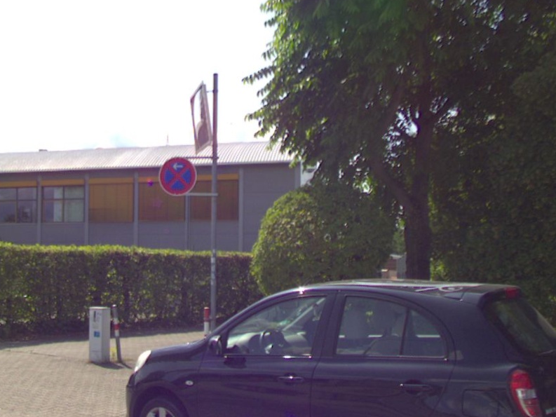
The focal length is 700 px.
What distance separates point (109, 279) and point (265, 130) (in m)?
8.21

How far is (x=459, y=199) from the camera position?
13.9 meters

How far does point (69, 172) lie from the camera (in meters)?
36.6

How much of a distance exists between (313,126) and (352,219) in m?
1.80

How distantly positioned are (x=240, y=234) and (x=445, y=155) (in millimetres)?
23021

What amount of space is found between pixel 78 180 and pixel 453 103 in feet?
91.2

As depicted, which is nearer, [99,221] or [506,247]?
[506,247]

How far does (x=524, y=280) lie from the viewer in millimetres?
10043

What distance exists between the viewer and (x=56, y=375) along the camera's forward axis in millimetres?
11168

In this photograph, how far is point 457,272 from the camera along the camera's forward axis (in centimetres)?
1287

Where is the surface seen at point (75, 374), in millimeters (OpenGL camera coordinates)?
(-3353, -2673, -11115)

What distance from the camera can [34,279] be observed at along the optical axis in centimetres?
1615

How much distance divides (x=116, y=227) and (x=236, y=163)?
6981 millimetres

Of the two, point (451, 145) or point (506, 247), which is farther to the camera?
point (451, 145)

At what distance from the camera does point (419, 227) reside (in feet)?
41.5

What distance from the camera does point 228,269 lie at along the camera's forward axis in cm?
2324

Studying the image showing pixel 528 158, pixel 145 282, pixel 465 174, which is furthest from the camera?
pixel 145 282

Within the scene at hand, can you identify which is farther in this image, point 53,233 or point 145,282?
point 53,233

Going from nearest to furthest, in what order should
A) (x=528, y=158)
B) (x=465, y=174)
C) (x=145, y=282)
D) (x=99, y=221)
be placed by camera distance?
(x=528, y=158)
(x=465, y=174)
(x=145, y=282)
(x=99, y=221)

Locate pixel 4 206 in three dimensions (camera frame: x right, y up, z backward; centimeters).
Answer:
(-1683, 21, -4127)

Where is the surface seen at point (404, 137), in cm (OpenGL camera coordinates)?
(195, 109, -1172)

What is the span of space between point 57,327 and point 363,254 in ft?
31.8

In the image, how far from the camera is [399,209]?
41.8ft
